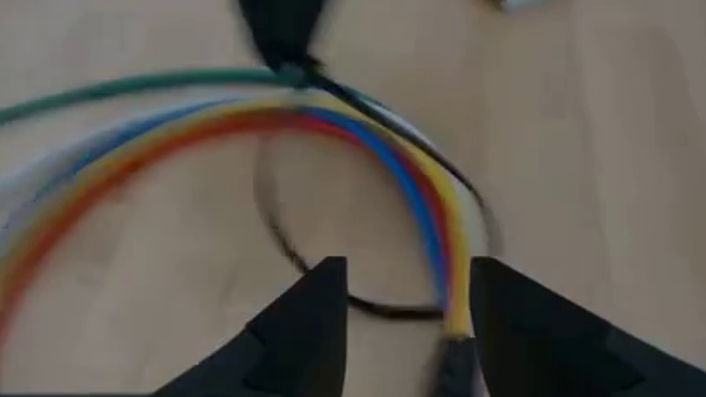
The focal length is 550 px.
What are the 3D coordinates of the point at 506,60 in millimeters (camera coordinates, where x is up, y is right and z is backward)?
(62, 69, -244)

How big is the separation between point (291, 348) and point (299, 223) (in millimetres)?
134

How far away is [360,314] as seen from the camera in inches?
7.12

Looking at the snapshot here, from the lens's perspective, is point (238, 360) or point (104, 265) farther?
point (104, 265)

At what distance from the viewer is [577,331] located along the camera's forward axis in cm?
7.3

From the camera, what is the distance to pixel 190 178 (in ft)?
0.717

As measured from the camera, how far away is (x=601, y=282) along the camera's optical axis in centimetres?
18.0

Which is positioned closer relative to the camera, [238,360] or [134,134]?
[238,360]

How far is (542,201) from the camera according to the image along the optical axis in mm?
201

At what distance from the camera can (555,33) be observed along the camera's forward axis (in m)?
0.252

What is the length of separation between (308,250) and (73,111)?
0.430ft

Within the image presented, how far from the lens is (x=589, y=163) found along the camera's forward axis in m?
0.209

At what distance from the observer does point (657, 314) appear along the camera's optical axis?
0.565 ft

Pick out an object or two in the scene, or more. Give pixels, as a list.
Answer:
- cables (236, 123)

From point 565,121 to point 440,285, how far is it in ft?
0.301

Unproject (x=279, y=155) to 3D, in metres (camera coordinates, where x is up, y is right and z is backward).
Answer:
(0.017, -0.030, -0.222)

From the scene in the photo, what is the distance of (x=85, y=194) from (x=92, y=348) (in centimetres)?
6.6

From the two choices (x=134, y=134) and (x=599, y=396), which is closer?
(x=599, y=396)
